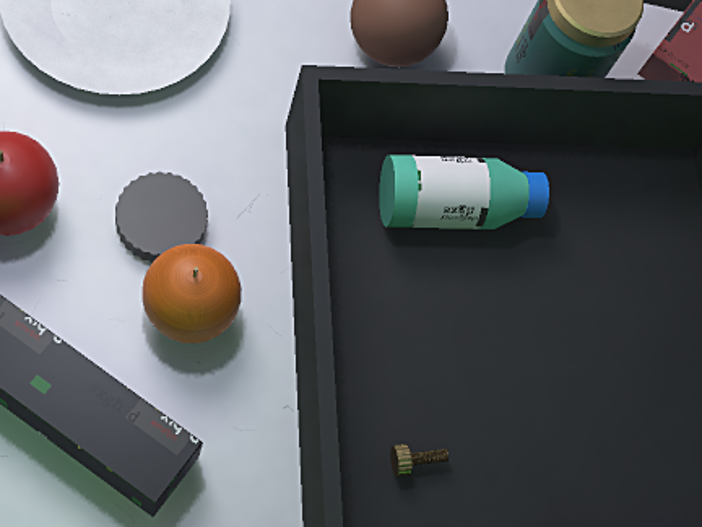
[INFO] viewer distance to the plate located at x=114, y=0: 83.5 centimetres
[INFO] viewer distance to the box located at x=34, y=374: 68.8 centimetres
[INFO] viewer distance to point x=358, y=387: 75.7 centimetres
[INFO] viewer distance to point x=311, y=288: 70.6 centimetres
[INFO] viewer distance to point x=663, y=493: 76.7 centimetres
